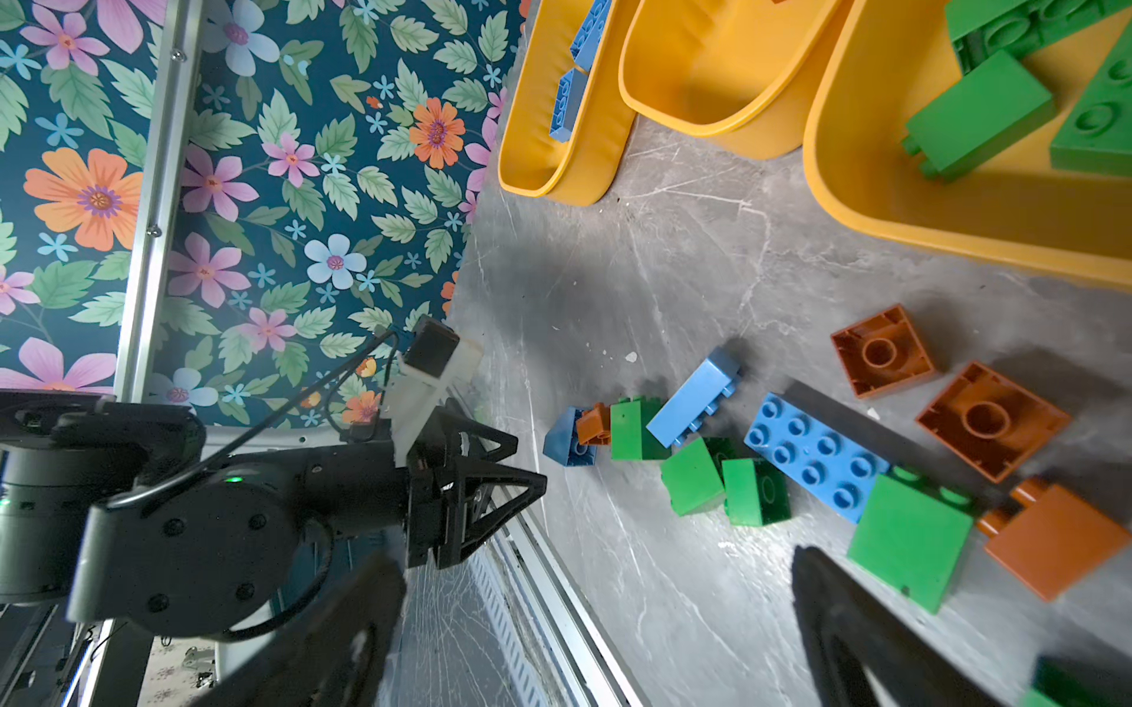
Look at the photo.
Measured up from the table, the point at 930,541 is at 1.2 inches.
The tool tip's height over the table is 6.7 inches.
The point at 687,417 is 1.1 inches above the table.
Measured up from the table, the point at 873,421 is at 0.0 inches.
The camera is 9.4 inches above the table.
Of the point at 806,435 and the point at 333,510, the point at 333,510 is higher.
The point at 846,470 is 0.8 inches above the table.
